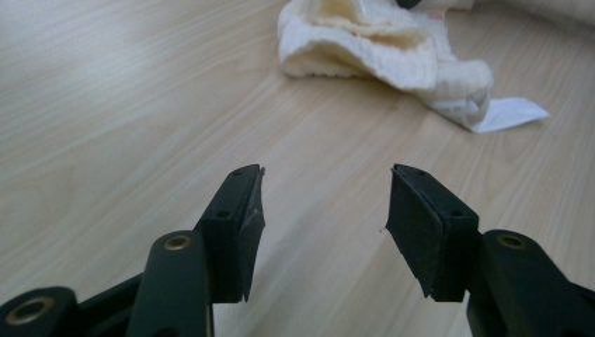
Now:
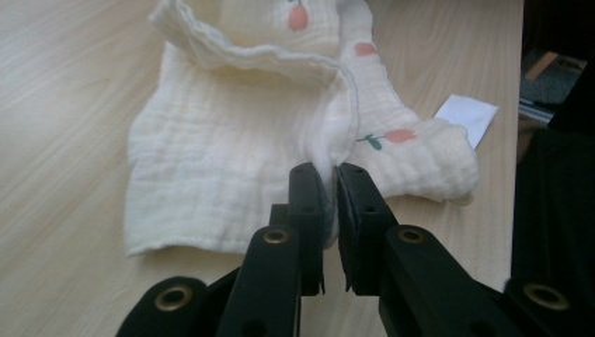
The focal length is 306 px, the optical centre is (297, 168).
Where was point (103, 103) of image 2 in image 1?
[266, 87]
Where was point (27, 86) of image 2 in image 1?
[209, 61]
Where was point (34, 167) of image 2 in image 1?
[216, 128]
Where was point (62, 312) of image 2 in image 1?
hidden
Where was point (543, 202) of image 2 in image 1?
out of view
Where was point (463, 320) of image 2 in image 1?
on the gripper
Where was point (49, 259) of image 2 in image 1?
hidden
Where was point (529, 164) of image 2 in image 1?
out of view
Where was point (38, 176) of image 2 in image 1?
[219, 135]
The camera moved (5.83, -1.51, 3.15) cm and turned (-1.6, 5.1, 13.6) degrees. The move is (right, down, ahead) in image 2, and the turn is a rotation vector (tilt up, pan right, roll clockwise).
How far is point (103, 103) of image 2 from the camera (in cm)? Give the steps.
Match in image 1: (266, 87)
Lens distortion: small
With the camera's turn undone = (266, 87) rotated by (1.6, -5.1, -13.6) degrees = (218, 90)
Parallax in x = 218 - 103 = 115 px
Pixels from centre = 218 - 297 = -79 px
Depth = (focal length * move right - pixels from centre * move ahead) / parallax = (306 * 5.83 - (-79) * 3.15) / 115 = (1783.98 - (-248.85)) / 115 = 2032.83 / 115 = 17.7 cm
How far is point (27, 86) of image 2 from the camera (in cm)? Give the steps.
Match in image 1: (209, 61)
Lens distortion: small
With the camera's turn undone = (209, 61) rotated by (1.6, -5.1, -13.6) degrees = (153, 76)
Parallax in x = 153 - 27 = 126 px
Pixels from centre = 153 - 297 = -144 px
Depth = (focal length * move right - pixels from centre * move ahead) / parallax = (306 * 5.83 - (-144) * 3.15) / 126 = (1783.98 - (-453.6)) / 126 = 2237.58 / 126 = 17.8 cm
